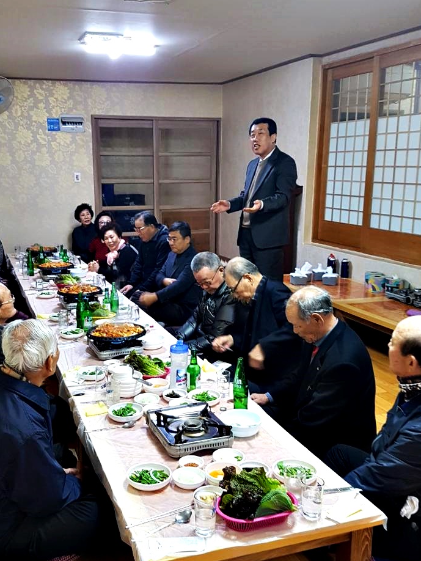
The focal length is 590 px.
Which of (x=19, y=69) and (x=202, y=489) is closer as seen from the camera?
(x=202, y=489)

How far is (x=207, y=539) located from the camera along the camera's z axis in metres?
1.66

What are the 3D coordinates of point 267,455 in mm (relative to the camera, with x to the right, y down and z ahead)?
(204, 624, 2071)

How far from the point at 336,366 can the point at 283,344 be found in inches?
28.3

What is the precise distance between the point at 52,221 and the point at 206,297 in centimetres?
507

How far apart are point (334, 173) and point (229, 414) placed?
4.65 meters

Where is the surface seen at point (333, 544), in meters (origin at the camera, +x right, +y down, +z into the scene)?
(0.46, 0.99, 2.17)

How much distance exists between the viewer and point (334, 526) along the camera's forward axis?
5.72 feet

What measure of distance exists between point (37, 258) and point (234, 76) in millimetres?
3573

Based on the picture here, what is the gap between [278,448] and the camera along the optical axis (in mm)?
2131

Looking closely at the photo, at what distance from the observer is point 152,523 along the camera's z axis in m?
1.71

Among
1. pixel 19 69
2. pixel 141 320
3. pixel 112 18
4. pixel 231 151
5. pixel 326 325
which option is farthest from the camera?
pixel 231 151

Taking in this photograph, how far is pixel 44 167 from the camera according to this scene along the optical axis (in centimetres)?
800

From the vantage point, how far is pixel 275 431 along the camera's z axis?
226 cm

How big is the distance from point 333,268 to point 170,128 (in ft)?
12.0

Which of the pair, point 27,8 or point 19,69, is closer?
point 27,8

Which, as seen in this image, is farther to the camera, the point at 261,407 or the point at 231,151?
the point at 231,151

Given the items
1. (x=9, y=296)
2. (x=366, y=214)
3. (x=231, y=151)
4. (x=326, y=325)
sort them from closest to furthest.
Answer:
(x=326, y=325), (x=9, y=296), (x=366, y=214), (x=231, y=151)

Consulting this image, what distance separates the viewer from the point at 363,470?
2.02 m

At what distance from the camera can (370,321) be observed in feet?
15.8

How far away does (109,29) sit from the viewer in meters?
5.00

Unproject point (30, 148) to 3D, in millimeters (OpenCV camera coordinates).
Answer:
(-2415, -1761, 7901)

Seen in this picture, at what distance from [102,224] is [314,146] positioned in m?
2.52
